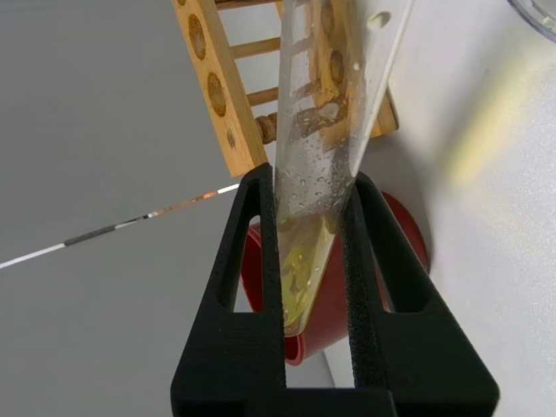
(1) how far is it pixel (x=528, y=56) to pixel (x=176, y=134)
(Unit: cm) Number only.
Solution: 32
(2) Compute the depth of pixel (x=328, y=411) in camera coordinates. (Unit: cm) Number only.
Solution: 6
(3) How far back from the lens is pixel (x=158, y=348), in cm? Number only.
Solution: 40
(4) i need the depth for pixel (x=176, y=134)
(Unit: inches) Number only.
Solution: 16
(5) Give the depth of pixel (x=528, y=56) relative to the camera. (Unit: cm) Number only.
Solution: 16
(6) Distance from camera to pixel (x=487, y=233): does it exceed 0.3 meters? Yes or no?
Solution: no
